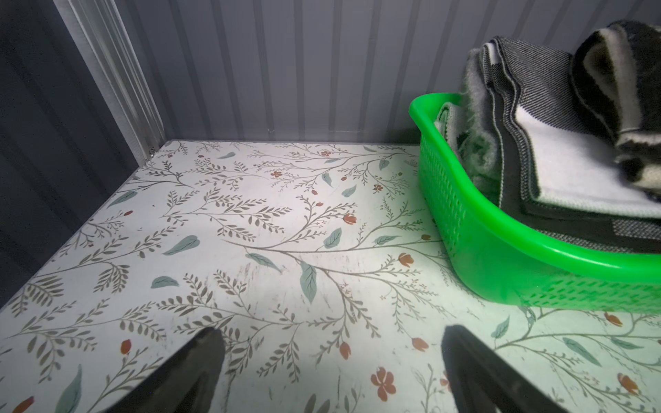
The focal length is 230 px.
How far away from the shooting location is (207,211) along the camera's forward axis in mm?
266

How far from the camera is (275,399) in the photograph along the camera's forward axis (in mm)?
146

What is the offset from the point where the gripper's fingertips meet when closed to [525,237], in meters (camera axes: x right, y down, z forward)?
(0.106, -0.034, 0.030)

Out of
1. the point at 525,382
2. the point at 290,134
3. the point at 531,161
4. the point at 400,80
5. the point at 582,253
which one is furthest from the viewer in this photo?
the point at 290,134

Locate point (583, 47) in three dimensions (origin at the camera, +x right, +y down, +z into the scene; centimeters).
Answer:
(25.0, -14.6, 22.8)

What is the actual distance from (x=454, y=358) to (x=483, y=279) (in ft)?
0.401

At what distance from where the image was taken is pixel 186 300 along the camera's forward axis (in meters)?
0.190

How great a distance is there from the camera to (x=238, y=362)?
160mm

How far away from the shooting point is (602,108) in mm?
201

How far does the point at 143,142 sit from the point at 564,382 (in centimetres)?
56.7

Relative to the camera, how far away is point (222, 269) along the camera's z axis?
0.213 meters

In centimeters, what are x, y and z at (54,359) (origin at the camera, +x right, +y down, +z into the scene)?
(-18.6, 9.6, 15.6)

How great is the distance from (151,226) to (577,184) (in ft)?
1.215

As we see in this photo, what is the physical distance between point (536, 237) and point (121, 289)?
297mm

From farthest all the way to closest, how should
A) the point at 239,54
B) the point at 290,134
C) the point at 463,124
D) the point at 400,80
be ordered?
the point at 290,134, the point at 400,80, the point at 239,54, the point at 463,124

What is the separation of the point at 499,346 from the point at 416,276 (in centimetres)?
7.4

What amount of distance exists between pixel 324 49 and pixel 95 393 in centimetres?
42.1

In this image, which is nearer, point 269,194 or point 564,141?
point 564,141

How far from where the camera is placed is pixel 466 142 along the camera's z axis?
228 mm

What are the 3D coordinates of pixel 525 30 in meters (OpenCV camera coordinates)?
(0.303, -0.255, 0.359)

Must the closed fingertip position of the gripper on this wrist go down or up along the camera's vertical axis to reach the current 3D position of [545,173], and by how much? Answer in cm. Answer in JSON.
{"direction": "up", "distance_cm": 7.2}

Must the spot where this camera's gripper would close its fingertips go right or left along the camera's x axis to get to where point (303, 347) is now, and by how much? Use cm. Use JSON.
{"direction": "left", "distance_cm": 1.9}

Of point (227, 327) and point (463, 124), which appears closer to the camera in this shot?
point (227, 327)

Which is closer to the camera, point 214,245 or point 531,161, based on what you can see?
point 531,161

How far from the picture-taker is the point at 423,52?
1.208ft

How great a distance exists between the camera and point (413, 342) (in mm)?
175

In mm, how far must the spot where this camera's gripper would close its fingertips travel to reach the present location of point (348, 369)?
86
